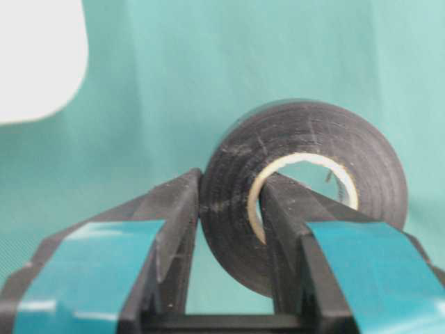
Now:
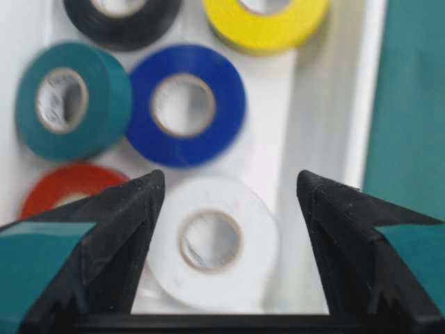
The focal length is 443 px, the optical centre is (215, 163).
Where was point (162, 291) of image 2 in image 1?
out of view
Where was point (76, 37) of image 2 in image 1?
out of view
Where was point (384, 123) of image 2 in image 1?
out of view
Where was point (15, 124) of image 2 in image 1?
out of view
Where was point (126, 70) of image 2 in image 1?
out of view
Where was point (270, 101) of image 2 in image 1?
out of view
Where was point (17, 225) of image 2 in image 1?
on the gripper
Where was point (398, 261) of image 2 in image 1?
on the gripper
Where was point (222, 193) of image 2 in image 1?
out of view
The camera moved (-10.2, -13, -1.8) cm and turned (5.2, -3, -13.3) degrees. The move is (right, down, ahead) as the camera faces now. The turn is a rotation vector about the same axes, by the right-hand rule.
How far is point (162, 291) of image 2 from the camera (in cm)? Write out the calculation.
In image 1: out of view, so can't triangulate
Depth by eye ≈ 27.2 cm
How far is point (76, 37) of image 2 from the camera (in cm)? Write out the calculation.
In image 1: out of view, so can't triangulate
Depth by eye ≈ 28.6 cm
